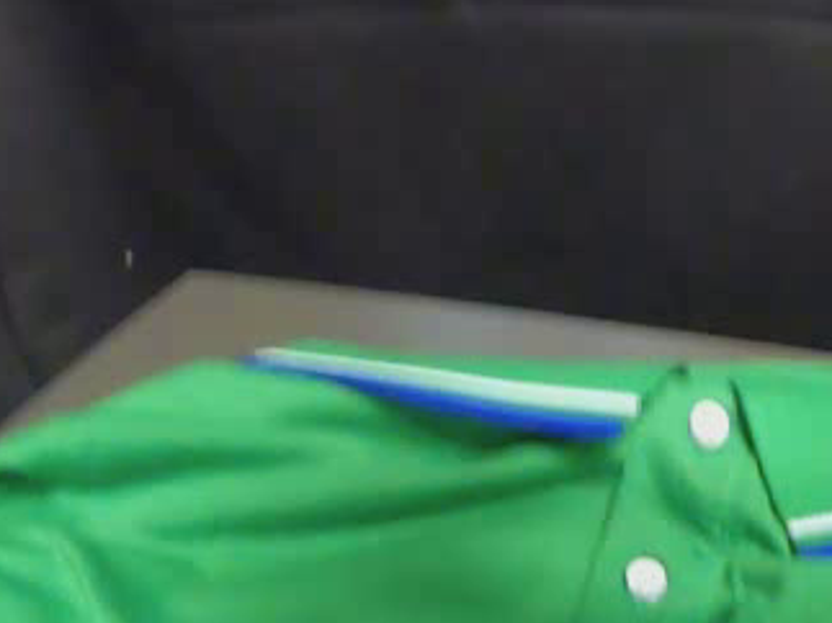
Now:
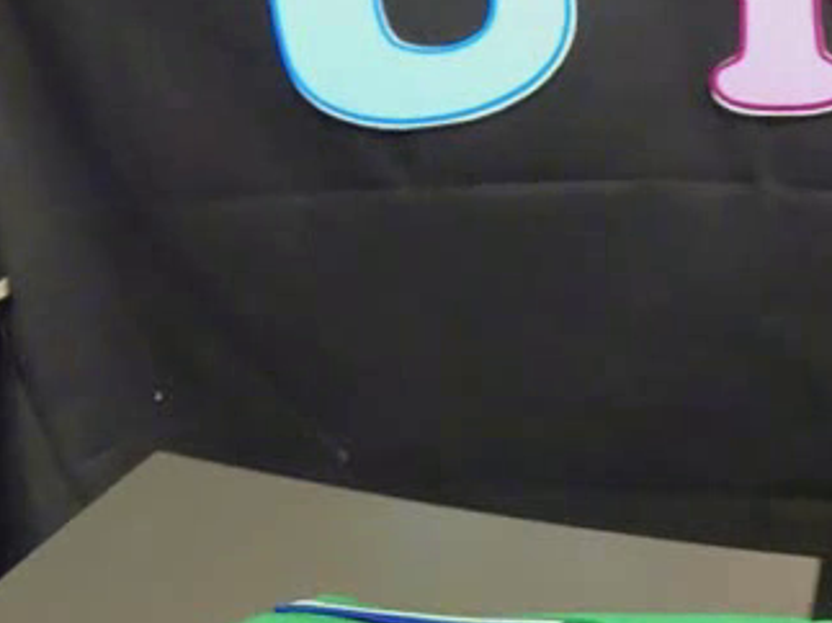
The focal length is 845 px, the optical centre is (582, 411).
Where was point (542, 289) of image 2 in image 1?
[616, 134]
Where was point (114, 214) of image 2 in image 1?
[100, 47]
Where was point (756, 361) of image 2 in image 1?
out of view
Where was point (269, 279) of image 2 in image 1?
[282, 117]
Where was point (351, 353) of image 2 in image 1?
[374, 206]
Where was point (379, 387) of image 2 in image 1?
[404, 246]
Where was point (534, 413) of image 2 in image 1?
[586, 279]
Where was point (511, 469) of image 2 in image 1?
hidden
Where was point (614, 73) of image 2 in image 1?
out of view
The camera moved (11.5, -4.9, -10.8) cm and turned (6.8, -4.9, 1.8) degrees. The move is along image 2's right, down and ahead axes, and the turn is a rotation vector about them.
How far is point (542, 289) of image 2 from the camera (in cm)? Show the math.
Match in image 1: (616, 134)
Lens distortion: too large to triangulate
Estimated depth ≈ 77.4 cm
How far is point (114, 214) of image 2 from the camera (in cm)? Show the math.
Match in image 1: (100, 47)
Lens distortion: too large to triangulate
Estimated depth ≈ 81.4 cm
